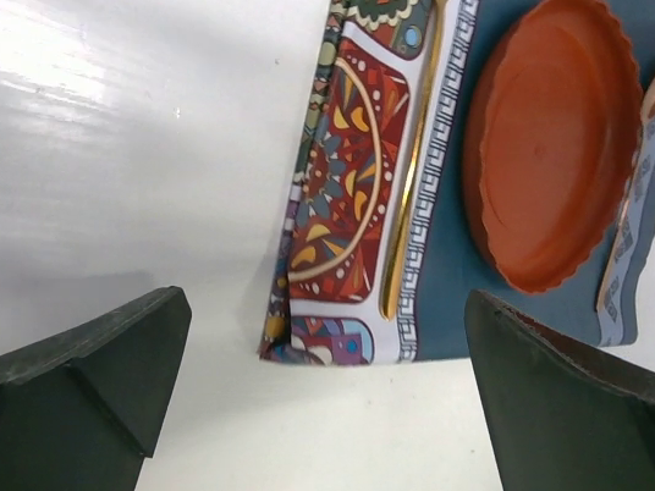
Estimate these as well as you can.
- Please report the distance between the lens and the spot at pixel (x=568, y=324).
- The spot at pixel (x=568, y=324) sits about 35.8 centimetres away.
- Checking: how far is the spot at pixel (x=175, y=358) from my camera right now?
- It's 14.3 centimetres away.
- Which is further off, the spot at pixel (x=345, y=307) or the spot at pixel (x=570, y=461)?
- It's the spot at pixel (x=345, y=307).
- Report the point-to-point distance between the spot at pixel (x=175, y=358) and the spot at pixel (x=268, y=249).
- roughly 6.7 centimetres
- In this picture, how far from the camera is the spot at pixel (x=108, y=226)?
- 16.0 centimetres, roughly.
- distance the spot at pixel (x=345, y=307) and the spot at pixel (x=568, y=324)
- I'd say 22.8 centimetres.
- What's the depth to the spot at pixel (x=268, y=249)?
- Looks like 19.8 centimetres.
